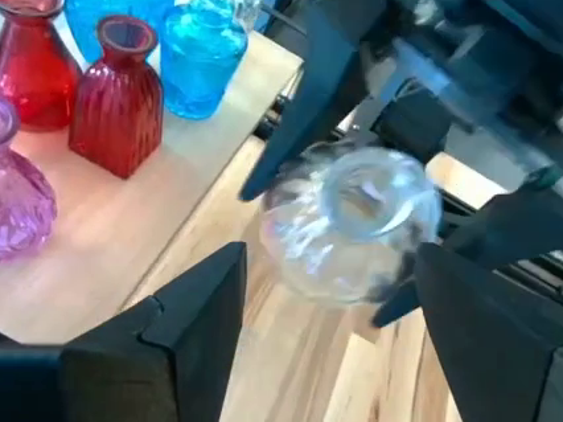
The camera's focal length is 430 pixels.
If the image were cropped to keep only x >= width / 2, would the ribbed red vase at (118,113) be cut out?
=> Yes.
If the photo were rotated a quarter turn counterclockwise, would the ribbed red vase end up nearer the top or bottom?
=> Bottom.
